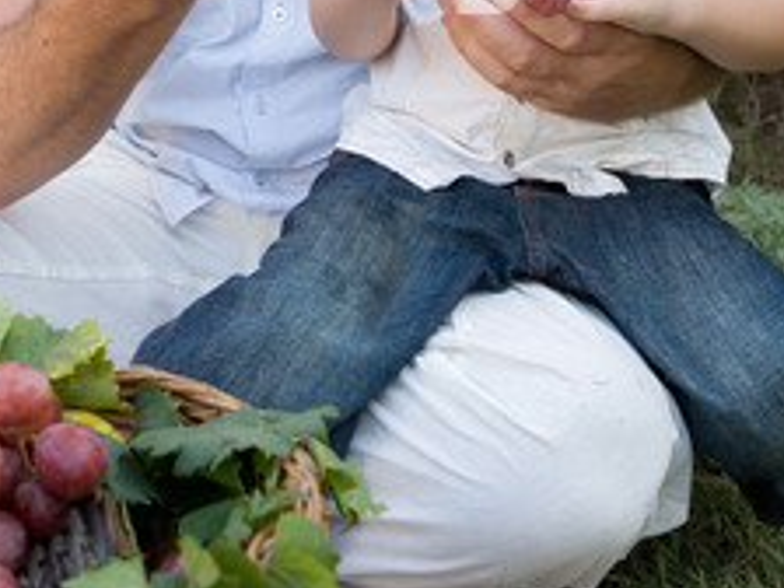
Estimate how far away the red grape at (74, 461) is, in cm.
97.0
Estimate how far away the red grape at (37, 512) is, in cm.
97.5
